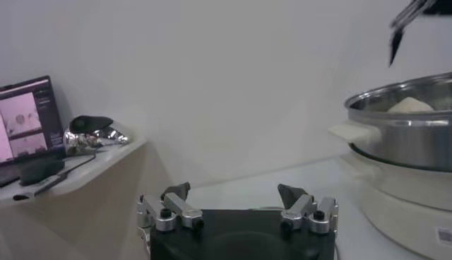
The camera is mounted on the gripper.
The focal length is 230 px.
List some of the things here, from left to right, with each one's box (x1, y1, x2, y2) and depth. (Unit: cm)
1. black laptop: [0, 76, 65, 187], 74.9 cm
2. shiny silver object: [64, 122, 131, 155], 69.5 cm
3. white electric steamer pot: [330, 73, 452, 260], 29.9 cm
4. shiny silver object: [345, 73, 452, 172], 27.4 cm

